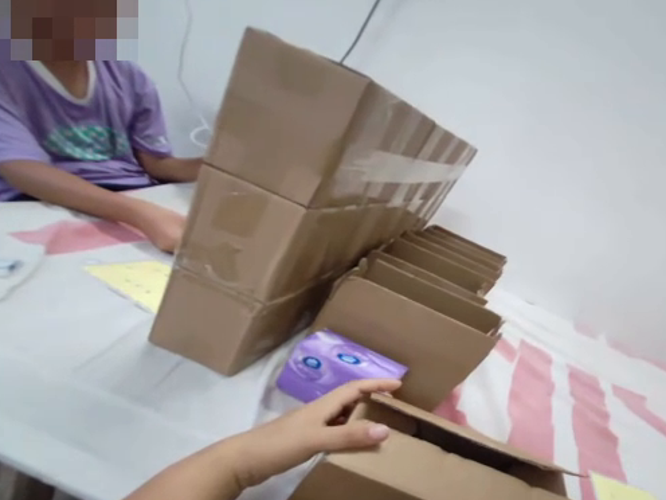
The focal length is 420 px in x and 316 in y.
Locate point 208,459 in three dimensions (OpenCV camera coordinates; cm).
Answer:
(-8.1, 17.9, 27.2)

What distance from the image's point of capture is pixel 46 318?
56.1 centimetres

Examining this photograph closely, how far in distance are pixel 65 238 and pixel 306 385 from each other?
49.3 cm

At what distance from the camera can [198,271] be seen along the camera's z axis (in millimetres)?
487

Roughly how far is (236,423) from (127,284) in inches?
13.12

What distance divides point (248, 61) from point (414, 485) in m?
0.44

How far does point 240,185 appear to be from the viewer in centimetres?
43.2

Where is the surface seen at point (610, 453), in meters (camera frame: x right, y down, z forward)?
(0.445, 0.431, 0.538)

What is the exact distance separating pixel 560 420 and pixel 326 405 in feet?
1.74

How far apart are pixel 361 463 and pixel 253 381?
26.0cm

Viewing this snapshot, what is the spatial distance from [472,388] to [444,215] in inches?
32.42

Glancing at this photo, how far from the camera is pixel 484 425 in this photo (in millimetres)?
529

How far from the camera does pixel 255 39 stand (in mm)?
389

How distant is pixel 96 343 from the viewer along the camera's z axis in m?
0.53

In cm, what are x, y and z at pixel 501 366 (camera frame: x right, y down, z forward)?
(31.9, 29.0, 72.4)

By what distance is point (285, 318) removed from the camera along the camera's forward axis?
1.788 ft

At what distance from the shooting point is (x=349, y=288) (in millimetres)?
506

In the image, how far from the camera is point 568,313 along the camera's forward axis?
1202 mm
